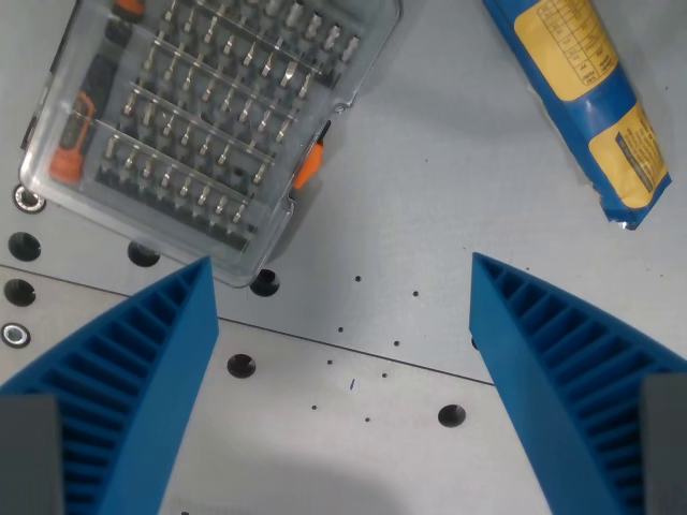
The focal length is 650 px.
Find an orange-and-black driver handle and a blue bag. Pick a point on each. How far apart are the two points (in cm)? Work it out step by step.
Orange-and-black driver handle: pixel (75, 134), depth ~ 32.7 cm
Blue bag: pixel (589, 102), depth ~ 31.1 cm
Gap in the image plane ~ 25.1 cm
Depth gap = 32.7 - 31.1 = 1.6 cm
Straight-line distance = sqrt(gap in the image plane**2 + depth gap**2) = sqrt(25.1**2 + 1.6**2) = 25.2 cm
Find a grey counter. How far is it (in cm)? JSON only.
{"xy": [429, 203], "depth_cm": 36.2}
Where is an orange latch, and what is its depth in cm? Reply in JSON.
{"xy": [309, 166], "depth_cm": 33.4}
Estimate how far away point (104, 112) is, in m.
0.322
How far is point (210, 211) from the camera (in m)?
0.345
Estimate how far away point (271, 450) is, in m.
0.434
